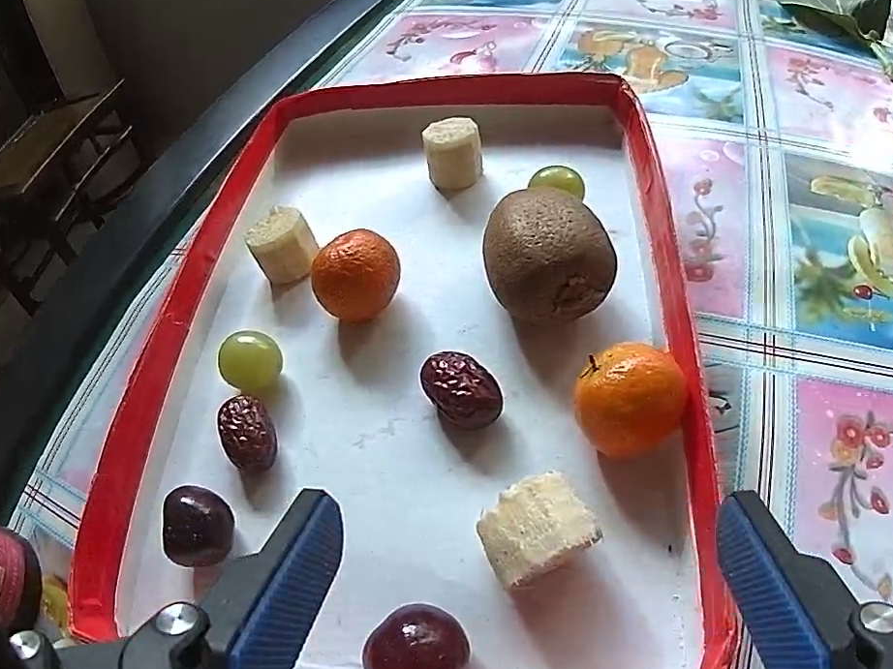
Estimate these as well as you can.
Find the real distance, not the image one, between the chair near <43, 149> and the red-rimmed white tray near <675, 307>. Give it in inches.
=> That's roughly 55.0 inches.
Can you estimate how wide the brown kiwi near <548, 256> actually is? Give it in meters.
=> About 0.046 meters.
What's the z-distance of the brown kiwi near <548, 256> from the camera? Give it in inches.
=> Roughly 8.0 inches.
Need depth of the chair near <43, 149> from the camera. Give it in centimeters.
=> Roughly 93.8 centimeters.
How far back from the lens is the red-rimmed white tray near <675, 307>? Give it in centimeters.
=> Roughly 20.8 centimeters.
